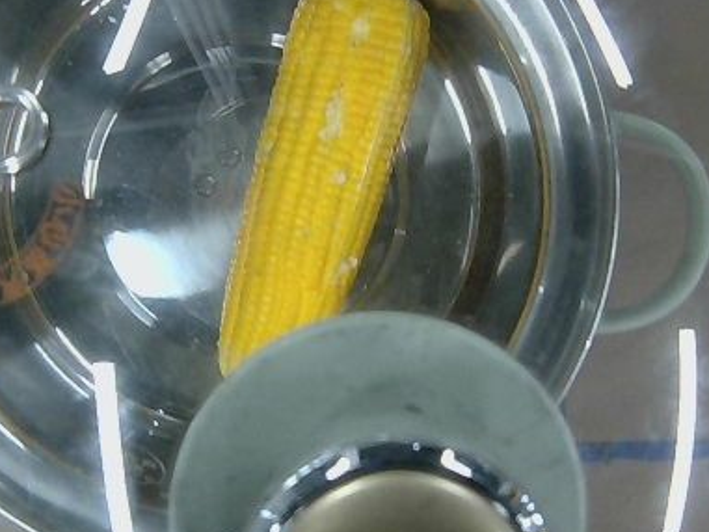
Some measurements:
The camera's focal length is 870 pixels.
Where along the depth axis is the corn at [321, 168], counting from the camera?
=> 11.7 inches, roughly.
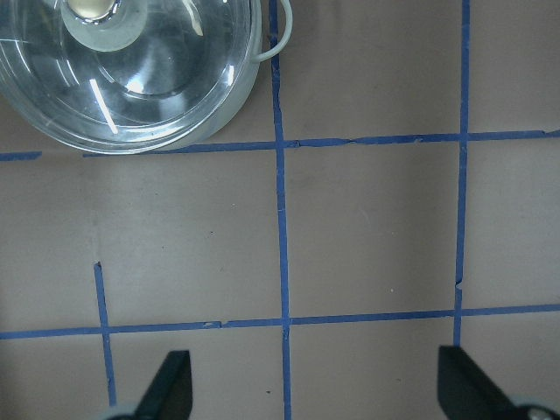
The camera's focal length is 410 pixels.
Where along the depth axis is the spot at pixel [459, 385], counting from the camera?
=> 5.0 inches, roughly.
